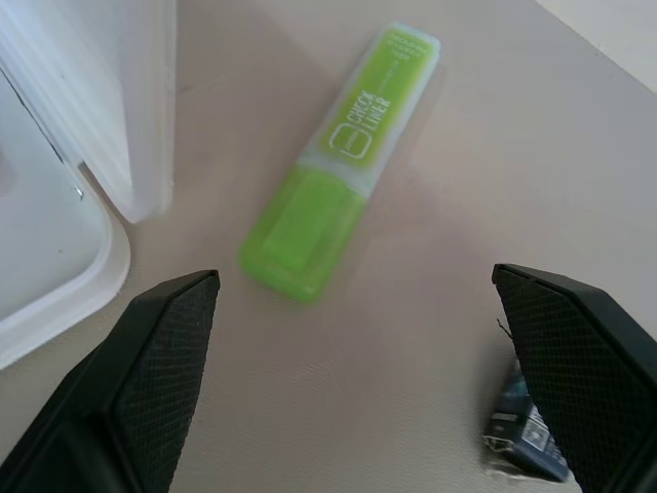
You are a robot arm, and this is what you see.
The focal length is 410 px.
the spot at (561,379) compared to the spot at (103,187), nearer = the spot at (561,379)
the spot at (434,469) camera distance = 105 mm
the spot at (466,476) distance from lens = 106 mm
